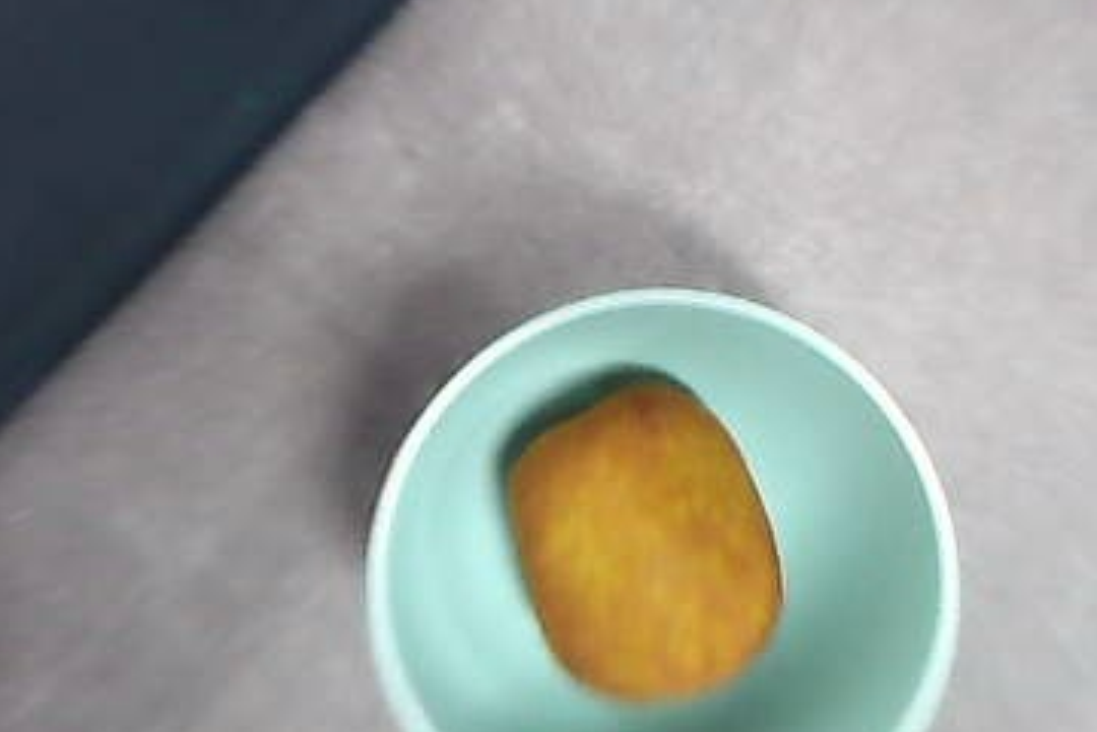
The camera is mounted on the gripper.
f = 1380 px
[INFO] width of the orange-yellow fruit: 2.1 inches
